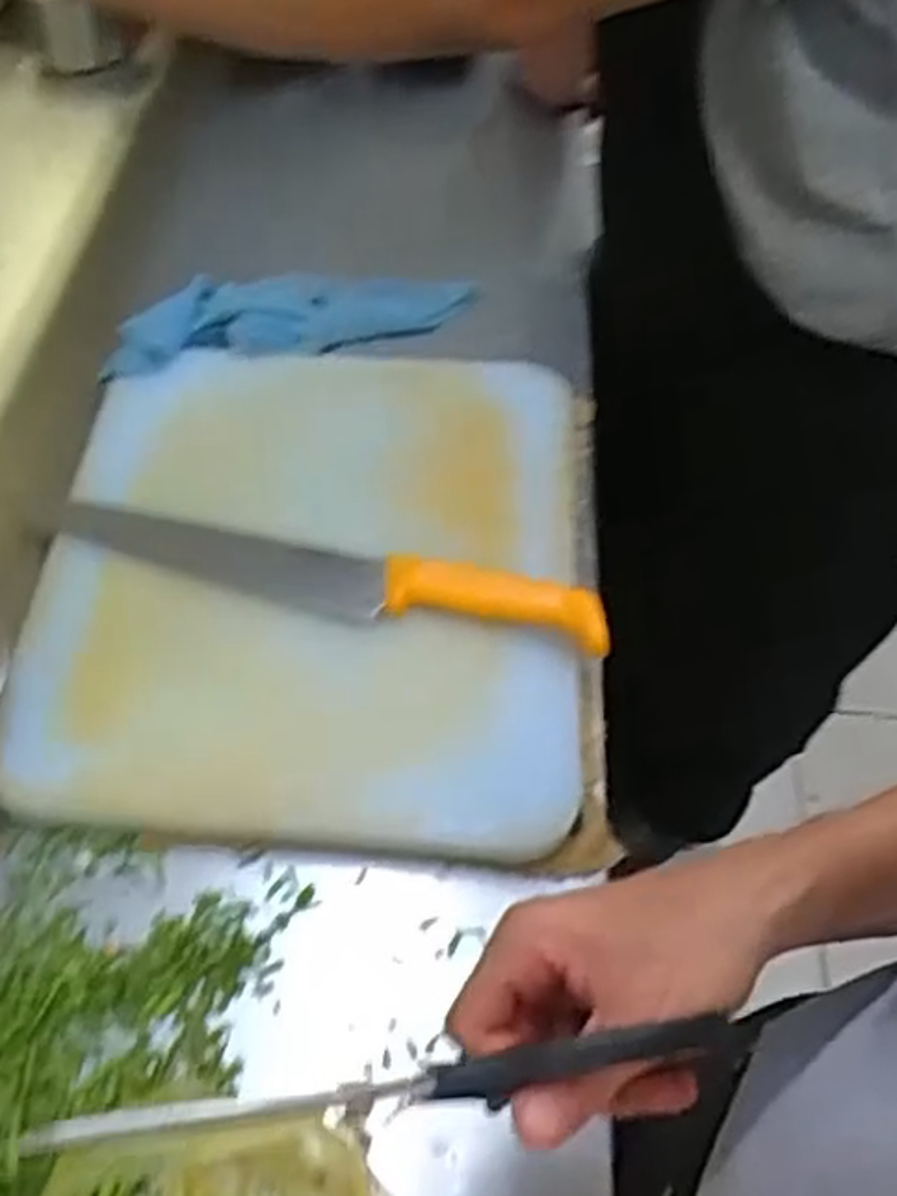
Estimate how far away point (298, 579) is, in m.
0.681
